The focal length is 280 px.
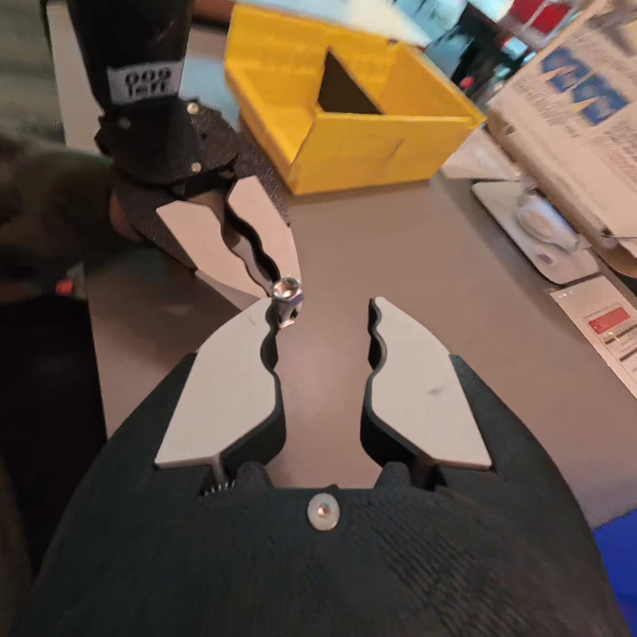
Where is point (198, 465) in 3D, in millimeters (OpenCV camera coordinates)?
(-26, 32, 62)

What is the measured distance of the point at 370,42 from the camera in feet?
1.379

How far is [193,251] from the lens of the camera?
157 mm

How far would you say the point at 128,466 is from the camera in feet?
0.201

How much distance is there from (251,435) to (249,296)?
0.106m

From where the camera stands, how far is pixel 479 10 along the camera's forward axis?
57.22 inches

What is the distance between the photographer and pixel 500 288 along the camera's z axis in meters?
0.383

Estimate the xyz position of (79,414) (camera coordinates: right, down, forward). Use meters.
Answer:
(-0.189, 0.076, 0.224)

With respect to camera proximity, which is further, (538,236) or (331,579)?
(538,236)

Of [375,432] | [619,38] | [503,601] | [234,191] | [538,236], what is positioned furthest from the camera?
[538,236]

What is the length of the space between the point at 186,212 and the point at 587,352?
0.495 m

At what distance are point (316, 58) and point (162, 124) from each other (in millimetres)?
366

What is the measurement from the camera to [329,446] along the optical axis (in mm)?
223

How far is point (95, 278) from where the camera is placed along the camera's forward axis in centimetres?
23.7

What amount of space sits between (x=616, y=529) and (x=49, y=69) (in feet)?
7.778

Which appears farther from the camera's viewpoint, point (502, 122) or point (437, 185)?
point (437, 185)

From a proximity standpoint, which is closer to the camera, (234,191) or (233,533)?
(233,533)

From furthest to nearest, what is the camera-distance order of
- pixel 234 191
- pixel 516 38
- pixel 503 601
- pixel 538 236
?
pixel 516 38
pixel 538 236
pixel 234 191
pixel 503 601

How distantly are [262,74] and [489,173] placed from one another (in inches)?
17.49

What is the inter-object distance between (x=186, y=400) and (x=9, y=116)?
1868 millimetres

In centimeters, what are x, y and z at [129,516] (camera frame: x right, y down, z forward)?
(-3.6, 3.7, 5.3)

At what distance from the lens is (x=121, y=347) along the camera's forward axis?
0.714 feet

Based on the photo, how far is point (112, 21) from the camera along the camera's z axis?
110 millimetres
